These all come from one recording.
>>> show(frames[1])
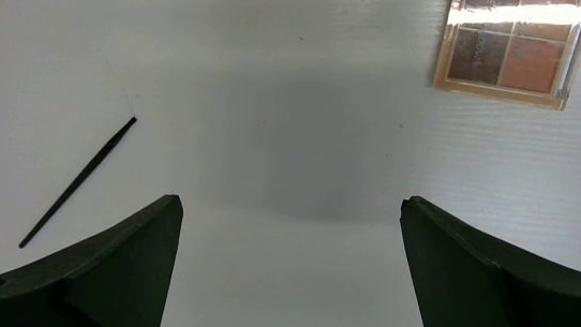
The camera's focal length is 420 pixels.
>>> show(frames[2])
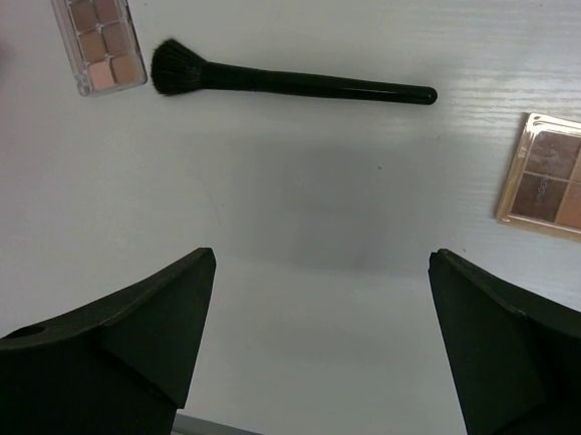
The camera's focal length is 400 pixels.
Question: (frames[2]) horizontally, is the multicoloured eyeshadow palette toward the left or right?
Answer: Right.

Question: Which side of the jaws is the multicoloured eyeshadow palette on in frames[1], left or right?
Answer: Right.

